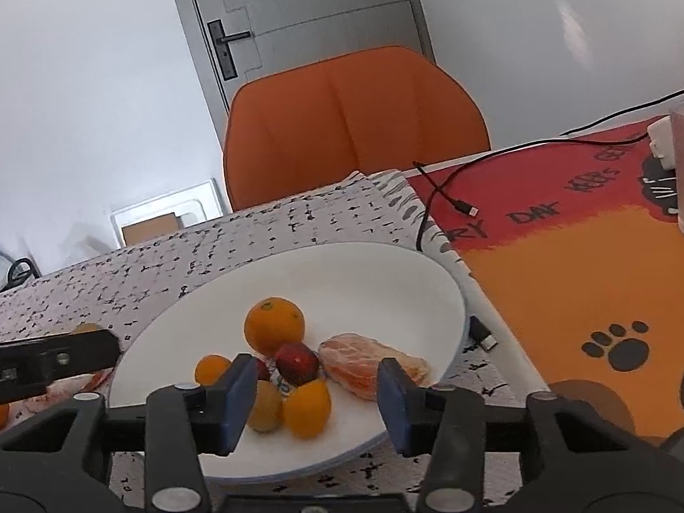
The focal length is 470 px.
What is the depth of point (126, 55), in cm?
154.7
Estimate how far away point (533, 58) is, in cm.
95.3
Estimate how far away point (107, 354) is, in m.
0.17
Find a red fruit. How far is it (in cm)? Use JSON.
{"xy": [297, 362], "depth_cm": 24.5}
